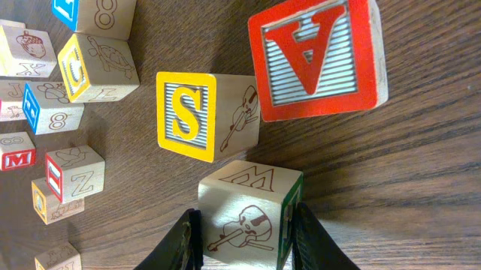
Measured sideways from the fingers, the position of the ladybug cube seen at 98,67 is 78 mm to the left.
Along the tool axis, the ladybug cube seen at 98,67 sits beyond the tool tip by 65 mm.
In the end effector frame, the vertical misalignment between the approach axis and the ladybug cube seen at 98,67 is 47 mm up.
